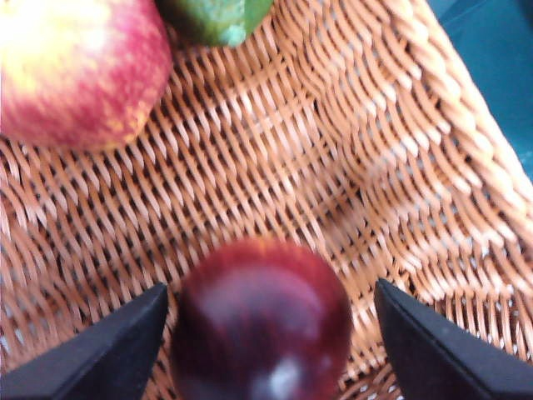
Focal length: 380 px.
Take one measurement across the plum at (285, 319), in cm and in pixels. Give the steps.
Physical size ≈ 5.4 cm
Opposite edges: (177, 319), (351, 319)
Size in pixels = 351 − 177 = 174 px
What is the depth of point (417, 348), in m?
0.093
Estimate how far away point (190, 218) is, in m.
0.164
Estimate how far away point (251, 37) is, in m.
0.171
